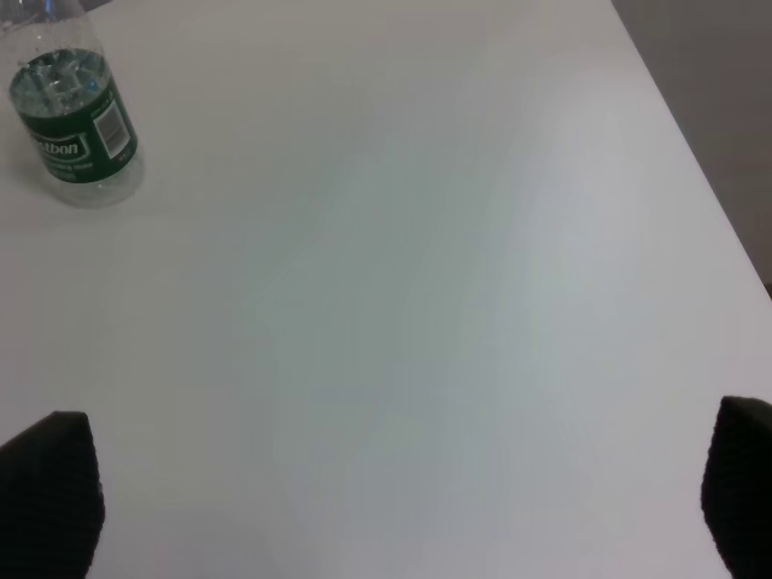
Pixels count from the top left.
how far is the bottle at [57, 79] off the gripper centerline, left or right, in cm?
Left by 17.9 centimeters
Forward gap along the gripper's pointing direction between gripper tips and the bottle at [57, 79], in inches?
12.2 inches
